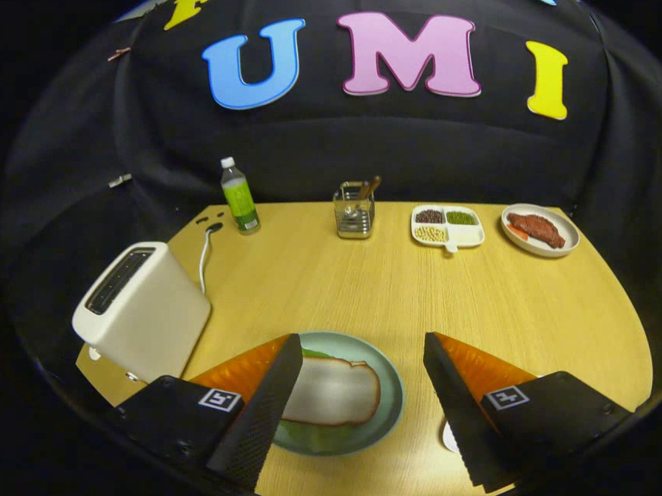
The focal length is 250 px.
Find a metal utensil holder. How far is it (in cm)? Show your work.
Pixel: (353, 212)
Endpoints: (334, 210), (374, 210)
Apparent span = 374 - 334 = 40 px
True span ≈ 8.2 cm
Depth = focal length × true span / apparent span = 250 × 8.2 / 40 = 51.2 cm
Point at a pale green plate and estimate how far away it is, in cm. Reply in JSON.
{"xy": [394, 383], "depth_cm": 24.9}
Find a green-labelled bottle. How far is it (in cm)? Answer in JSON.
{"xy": [239, 197], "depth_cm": 53.6}
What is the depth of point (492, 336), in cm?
30.4
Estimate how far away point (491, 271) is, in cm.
41.9
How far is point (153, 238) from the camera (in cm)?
74.8
